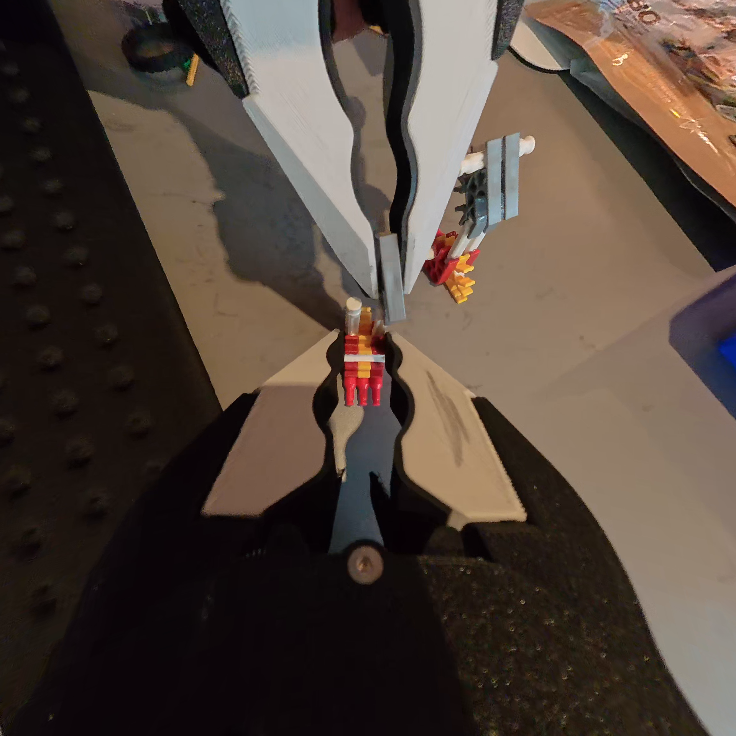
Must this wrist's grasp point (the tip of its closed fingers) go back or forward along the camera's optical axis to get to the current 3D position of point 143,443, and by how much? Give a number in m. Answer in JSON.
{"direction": "back", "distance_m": 0.027}

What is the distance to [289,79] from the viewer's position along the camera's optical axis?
71 millimetres

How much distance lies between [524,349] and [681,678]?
156 millimetres

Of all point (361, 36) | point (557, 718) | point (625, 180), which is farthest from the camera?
point (361, 36)

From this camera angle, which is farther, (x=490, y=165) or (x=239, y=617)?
(x=490, y=165)

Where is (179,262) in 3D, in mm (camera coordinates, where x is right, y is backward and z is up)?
(-104, -171, 58)

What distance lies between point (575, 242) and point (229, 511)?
23.2 centimetres

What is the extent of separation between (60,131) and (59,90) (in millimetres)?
34

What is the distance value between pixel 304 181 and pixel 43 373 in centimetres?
13.8

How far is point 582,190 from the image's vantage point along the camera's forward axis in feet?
0.673

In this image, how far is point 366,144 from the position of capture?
0.668 feet

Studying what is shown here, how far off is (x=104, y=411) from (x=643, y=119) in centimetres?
34.5

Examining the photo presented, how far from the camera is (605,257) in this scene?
0.191m

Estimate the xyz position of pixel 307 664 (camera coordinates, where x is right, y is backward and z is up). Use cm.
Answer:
(-0.8, -4.1, -3.9)

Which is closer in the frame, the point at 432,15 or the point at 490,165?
the point at 432,15

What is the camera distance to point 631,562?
144 mm

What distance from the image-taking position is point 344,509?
5.60 inches

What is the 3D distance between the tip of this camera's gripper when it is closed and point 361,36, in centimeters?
24.7

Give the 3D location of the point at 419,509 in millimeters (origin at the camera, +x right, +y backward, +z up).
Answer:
(12, -71, -33)

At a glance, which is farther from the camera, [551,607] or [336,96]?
[336,96]

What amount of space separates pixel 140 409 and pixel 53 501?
4.3cm

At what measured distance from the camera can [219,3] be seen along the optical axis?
0.209 feet

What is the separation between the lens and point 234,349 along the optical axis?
16.0 cm

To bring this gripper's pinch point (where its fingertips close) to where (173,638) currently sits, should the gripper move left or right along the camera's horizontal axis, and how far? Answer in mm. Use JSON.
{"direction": "left", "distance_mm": 28}

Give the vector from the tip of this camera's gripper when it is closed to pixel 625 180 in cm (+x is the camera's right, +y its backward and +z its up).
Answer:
(17.5, -5.8, 11.3)

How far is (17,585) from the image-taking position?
11.0cm

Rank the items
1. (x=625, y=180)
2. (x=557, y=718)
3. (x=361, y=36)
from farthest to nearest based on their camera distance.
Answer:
(x=361, y=36) → (x=625, y=180) → (x=557, y=718)
